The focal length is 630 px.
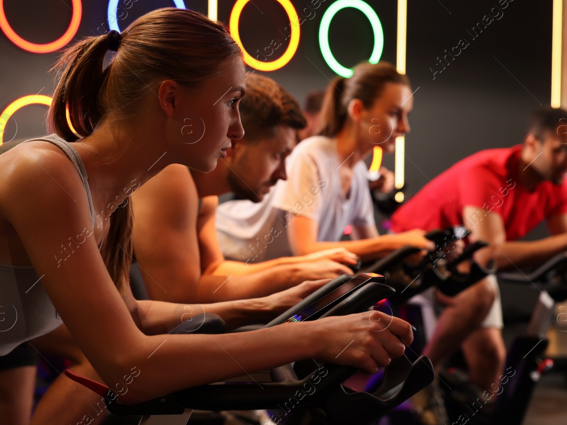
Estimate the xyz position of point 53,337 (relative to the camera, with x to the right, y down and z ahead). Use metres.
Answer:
(-0.58, 0.32, 1.59)

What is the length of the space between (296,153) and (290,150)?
53cm

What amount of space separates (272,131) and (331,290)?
1006 mm

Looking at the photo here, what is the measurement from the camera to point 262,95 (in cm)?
205

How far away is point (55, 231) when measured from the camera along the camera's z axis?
37.8 inches

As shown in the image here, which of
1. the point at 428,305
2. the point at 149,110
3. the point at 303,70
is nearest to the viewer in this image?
the point at 149,110

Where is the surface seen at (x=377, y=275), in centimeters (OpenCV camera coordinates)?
(17, 11, 110)

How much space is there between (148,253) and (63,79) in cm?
55

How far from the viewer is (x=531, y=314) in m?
5.31

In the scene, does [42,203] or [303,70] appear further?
[303,70]

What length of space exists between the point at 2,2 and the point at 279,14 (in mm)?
1439

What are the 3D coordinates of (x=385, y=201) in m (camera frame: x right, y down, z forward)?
(0.65, -0.07, 3.96)

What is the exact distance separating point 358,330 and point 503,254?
2.15 m

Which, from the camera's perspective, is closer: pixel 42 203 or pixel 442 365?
pixel 42 203

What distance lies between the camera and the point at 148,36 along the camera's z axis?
1163mm

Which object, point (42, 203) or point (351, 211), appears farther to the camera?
point (351, 211)

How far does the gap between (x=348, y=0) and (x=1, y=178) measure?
332 cm

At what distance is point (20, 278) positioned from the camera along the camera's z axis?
1068 mm

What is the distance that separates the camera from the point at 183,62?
1129mm

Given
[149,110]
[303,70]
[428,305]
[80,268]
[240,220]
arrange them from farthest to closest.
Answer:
[303,70] > [428,305] > [240,220] > [149,110] > [80,268]

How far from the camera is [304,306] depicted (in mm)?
1114

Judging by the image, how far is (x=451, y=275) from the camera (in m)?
2.25

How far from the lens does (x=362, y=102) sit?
281cm
